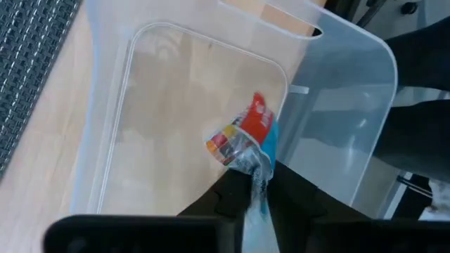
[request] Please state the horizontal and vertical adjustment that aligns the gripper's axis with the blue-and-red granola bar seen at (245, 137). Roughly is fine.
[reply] left 0 centimetres and up 2 centimetres
